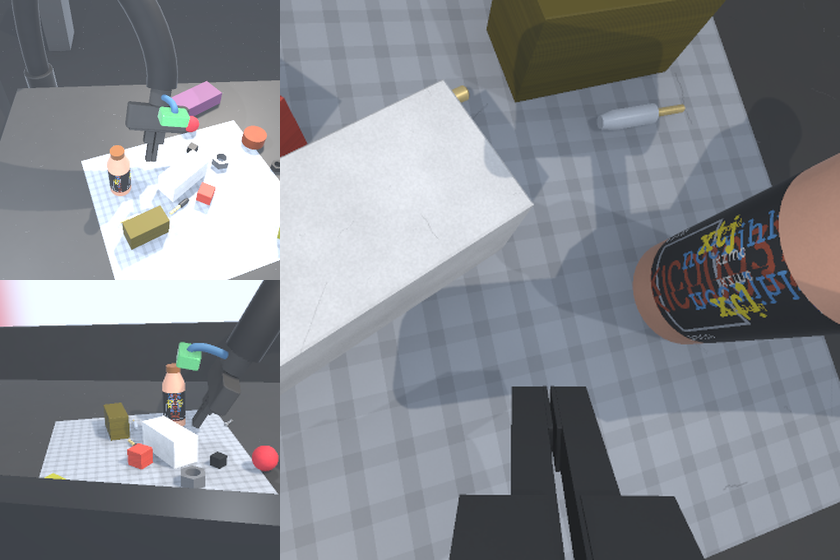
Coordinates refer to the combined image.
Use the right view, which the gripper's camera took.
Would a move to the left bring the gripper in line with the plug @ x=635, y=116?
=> Nope
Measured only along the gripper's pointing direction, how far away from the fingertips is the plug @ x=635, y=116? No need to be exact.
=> About 4 in.
